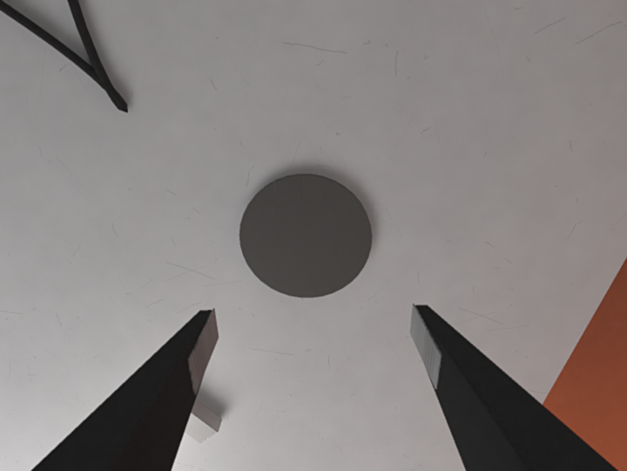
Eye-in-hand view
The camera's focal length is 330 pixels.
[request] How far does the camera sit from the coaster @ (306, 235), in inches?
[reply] The coaster @ (306, 235) is at a depth of 9.8 inches.
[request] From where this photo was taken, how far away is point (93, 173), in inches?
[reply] From the look of it, point (93, 173) is 9.5 inches from the camera.
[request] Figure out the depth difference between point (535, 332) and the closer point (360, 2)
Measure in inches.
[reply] From the camera, point (535, 332) is more distant than point (360, 2) by 3.2 inches.
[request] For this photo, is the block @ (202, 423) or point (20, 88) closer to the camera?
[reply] From the camera's viewpoint, the closer of the block @ (202, 423) and point (20, 88) is point (20, 88).
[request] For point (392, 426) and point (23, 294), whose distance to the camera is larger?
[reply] Comparing point (23, 294) and point (392, 426), the more distant object is point (392, 426).
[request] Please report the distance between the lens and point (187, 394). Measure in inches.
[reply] The camera depth at point (187, 394) is 4.5 inches.
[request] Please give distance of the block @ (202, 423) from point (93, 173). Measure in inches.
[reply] The block @ (202, 423) and point (93, 173) are 9.5 inches apart.
